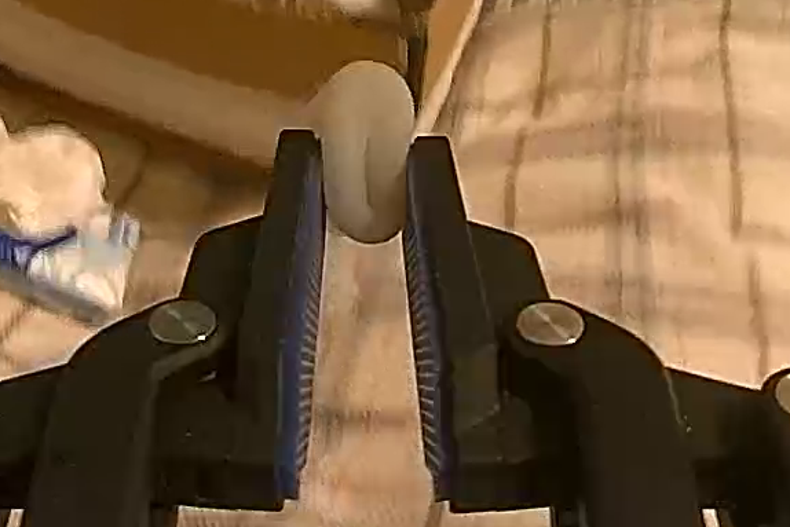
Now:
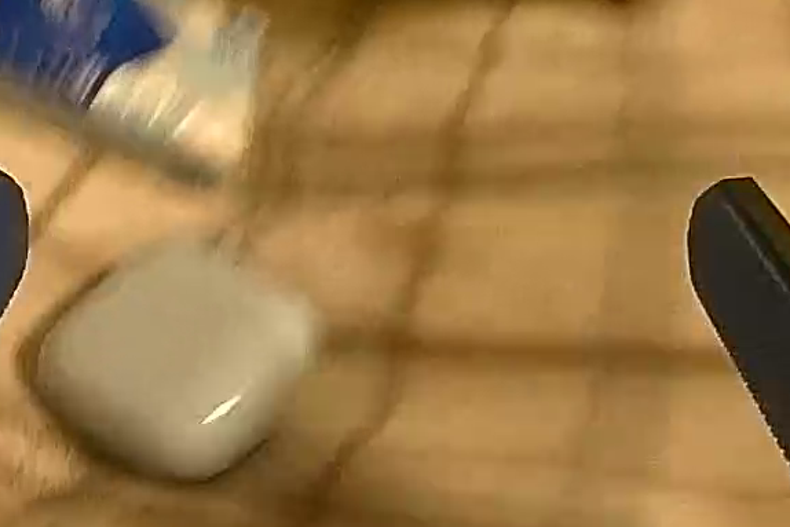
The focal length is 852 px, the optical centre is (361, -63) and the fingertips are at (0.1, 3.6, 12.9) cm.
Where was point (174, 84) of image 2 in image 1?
[79, 258]
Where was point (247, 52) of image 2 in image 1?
[130, 241]
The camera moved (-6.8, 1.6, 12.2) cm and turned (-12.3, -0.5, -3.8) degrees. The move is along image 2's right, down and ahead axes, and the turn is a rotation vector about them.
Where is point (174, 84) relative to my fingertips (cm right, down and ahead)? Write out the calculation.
In image 1: (79, 258)
Lens distortion: too large to triangulate
Depth by eye ≈ 19.6 cm
Right of the camera ≈ -4.4 cm
Down from the camera ≈ 3.5 cm
From the fingertips = (right, down, depth) − fingertips = (-4.4, 3.5, 19.6) − (0.1, 3.6, 12.9) = (-4.5, -0.1, 6.7) cm
If I closed now, would that point be between the fingertips? no
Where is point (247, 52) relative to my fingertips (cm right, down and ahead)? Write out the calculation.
In image 1: (130, 241)
Lens distortion: too large to triangulate
Depth by eye ≈ 22.3 cm
Right of the camera = (x − centre x) × depth / focal length = (247 − 361) × 22.3 / 852 = -3.0 cm
Down from the camera = (y − centre y) × depth / focal length = (52 − (-63)) × 22.3 / 852 = 3.0 cm
From the fingertips = (right, down, depth) − fingertips = (-3.0, 3.0, 22.3) − (0.1, 3.6, 12.9) = (-3.1, -0.6, 9.4) cm
If I closed now, would that point be between the fingertips? no
